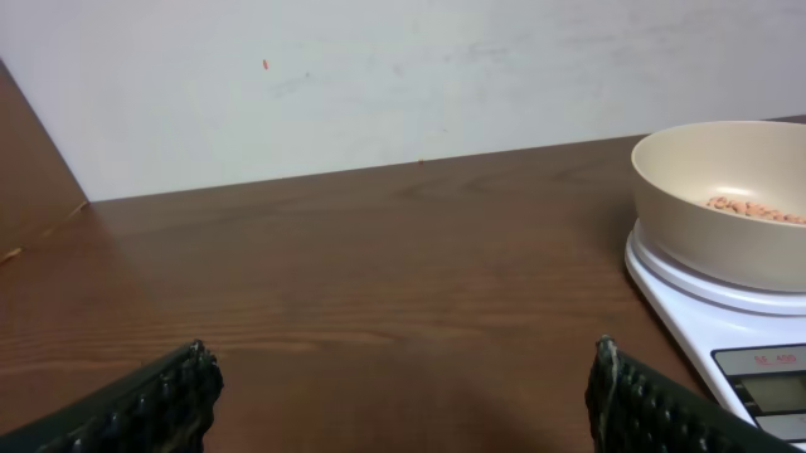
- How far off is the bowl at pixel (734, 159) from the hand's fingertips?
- 37.5cm
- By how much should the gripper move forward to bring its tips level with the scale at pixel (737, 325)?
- 13.5cm
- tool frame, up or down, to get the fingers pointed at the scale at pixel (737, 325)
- Down
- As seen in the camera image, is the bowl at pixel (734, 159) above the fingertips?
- Yes
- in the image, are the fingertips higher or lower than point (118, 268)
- Lower
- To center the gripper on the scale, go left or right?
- Right
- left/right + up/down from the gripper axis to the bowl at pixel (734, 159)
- 27.3cm to the right, 2.4cm down
